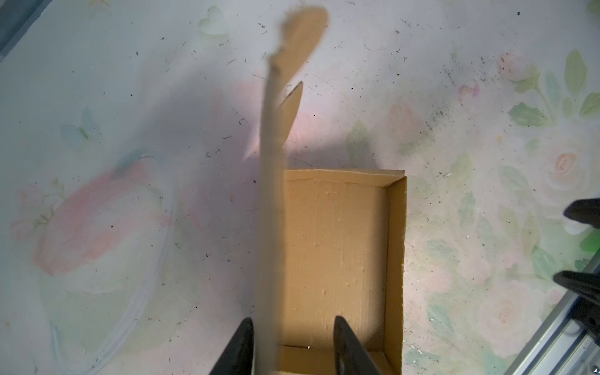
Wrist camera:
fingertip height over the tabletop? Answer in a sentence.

The drop is 17.0 centimeters.

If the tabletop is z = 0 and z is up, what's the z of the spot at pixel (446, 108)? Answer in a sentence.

Its height is 0.0 centimeters.

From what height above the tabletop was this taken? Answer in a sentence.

The camera is at 26.3 centimeters.

